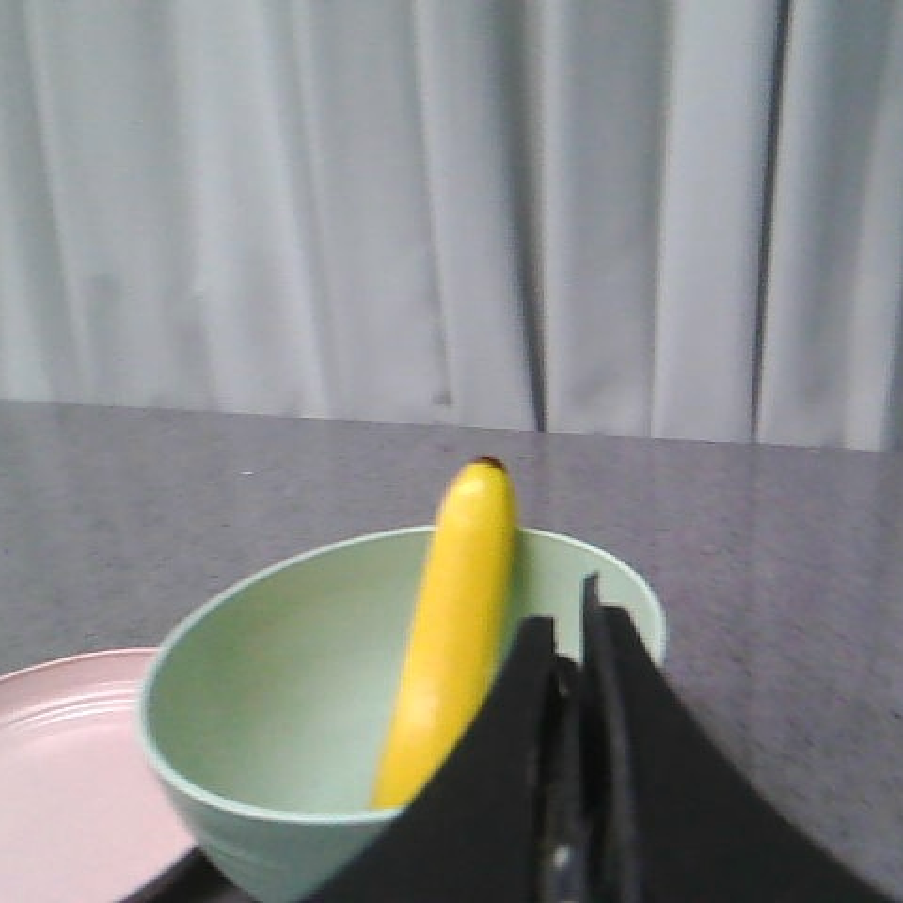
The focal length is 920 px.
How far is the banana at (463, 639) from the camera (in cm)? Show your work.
Actual size ~ 3.8 cm
Edge pixels: (411, 627), (497, 647)
Size in pixels = sqrt((497 - 411)**2 + (647 - 627)**2) = 88 px
Depth = focal length * actual size / size in pixels = 920 * 3.8 / 88 = 39.7 cm
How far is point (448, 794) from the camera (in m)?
0.07
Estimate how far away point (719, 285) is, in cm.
76.1
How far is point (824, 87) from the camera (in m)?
0.68
